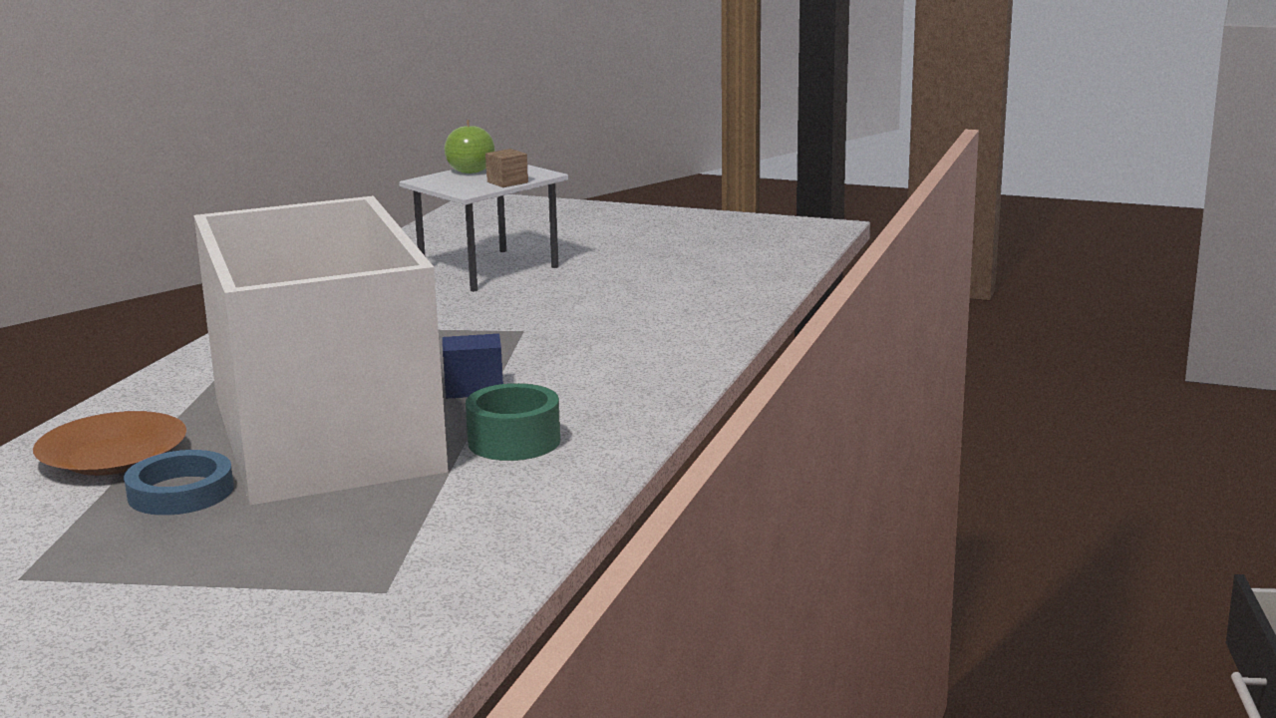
How much farther pixel (x=198, y=40) is than pixel (x=345, y=403) from the camera: 3.3 m.
Between the plate at pixel (x=109, y=441) and the block at pixel (x=472, y=364), the distance is 0.4 m.
In this photo, of the block at pixel (x=472, y=364) and pixel (x=162, y=346), the more distant one is pixel (x=162, y=346).
Along the camera's viewing axis, pixel (x=164, y=385) is 1.9 m out.
The scene depth at pixel (x=392, y=265) is 1.7 m.
The z-distance from the camera to the plate at pixel (x=109, y=441) is 1.7 m.
